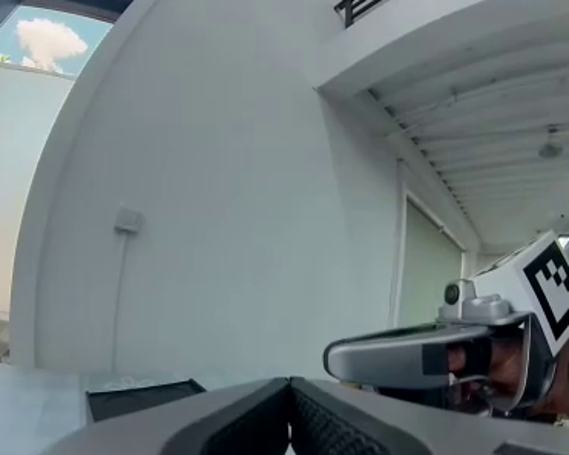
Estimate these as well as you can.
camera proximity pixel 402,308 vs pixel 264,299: Pixel 264,299
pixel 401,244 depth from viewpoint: 1.91 m
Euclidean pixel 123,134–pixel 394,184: 2.02 m
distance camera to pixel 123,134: 0.79 m
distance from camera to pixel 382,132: 1.85 m
